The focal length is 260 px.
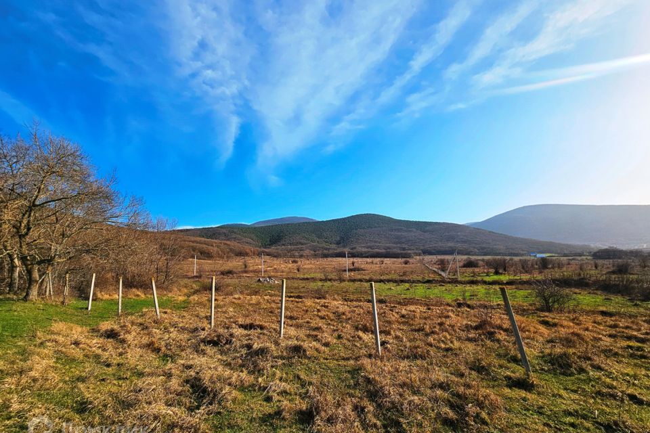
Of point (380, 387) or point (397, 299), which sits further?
point (397, 299)

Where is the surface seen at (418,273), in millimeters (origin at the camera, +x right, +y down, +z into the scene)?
(15084, 9203, 42344)

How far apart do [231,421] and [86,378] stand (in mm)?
4091

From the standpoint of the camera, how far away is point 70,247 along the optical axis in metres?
15.8

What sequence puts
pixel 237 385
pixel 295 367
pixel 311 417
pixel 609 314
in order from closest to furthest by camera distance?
pixel 311 417
pixel 237 385
pixel 295 367
pixel 609 314

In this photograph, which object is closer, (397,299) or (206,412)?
(206,412)

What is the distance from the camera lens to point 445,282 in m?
32.2

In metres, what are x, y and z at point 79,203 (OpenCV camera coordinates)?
(-14.44, -0.78, 15.49)

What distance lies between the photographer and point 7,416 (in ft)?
14.8

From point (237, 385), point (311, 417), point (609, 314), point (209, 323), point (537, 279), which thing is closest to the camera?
point (311, 417)

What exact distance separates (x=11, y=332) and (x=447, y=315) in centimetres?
1759

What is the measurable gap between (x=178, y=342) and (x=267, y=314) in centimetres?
551

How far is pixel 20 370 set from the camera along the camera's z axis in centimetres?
605

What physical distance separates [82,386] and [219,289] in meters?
21.6

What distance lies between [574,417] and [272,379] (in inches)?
246

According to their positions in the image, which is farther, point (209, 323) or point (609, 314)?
point (609, 314)

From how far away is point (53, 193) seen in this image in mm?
14516

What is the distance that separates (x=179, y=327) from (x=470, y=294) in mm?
22755

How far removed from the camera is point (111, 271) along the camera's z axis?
24.2 m

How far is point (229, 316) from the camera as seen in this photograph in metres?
13.6

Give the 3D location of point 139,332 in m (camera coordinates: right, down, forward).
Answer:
(-7.14, 4.48, 10.16)

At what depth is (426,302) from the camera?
773 inches

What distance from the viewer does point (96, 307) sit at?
50.8 feet
